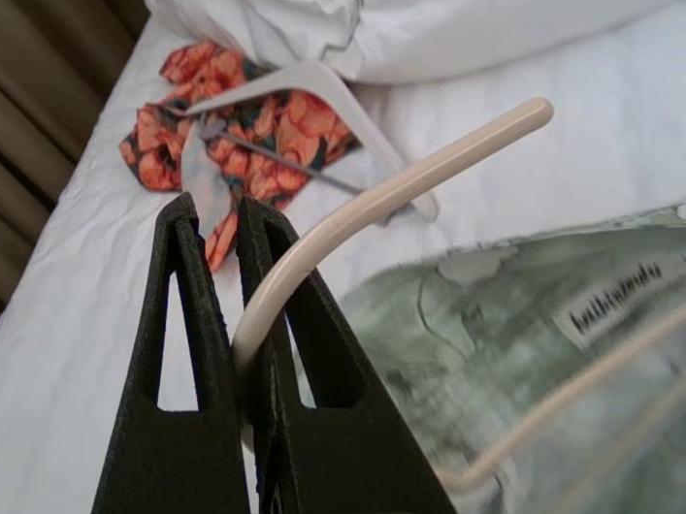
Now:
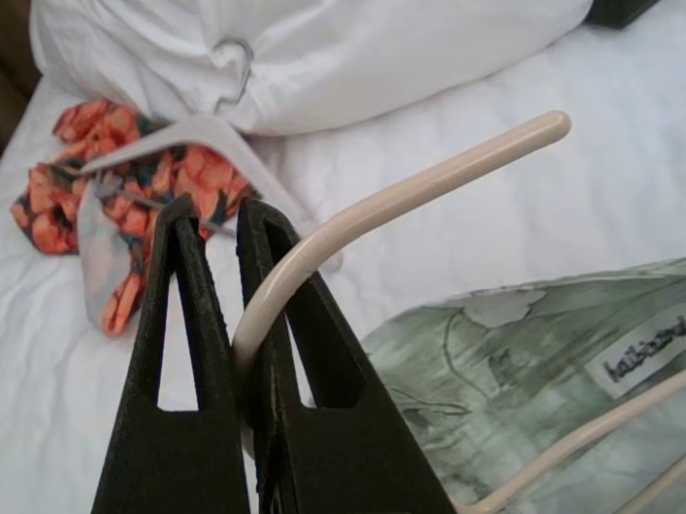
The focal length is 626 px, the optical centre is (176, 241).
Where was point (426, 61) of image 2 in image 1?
[546, 11]
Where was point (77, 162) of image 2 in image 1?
[182, 104]
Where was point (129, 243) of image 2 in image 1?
[230, 185]
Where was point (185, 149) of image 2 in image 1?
[289, 95]
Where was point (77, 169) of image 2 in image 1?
[182, 110]
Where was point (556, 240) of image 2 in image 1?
[666, 205]
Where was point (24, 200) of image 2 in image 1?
[132, 138]
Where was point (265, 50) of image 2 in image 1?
out of view
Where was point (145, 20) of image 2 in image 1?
out of view
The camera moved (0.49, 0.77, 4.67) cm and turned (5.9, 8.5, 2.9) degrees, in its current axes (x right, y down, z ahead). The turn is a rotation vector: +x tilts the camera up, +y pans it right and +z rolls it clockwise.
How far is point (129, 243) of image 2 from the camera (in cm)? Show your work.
In image 1: (230, 185)
Lens distortion: small
With the camera's turn undone = (230, 185) rotated by (-5.9, -8.5, -2.9) degrees = (136, 249)
Shift in x = 136 - 129 = 7 px, too small to triangulate
Depth by eye ≈ 79.1 cm
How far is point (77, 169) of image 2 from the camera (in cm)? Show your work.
In image 1: (182, 110)
Lens distortion: small
With the camera's turn undone = (182, 110) rotated by (-5.9, -8.5, -2.9) degrees = (84, 177)
Shift in y = 177 - 169 = 8 px, too small to triangulate
Depth by eye ≈ 94.0 cm
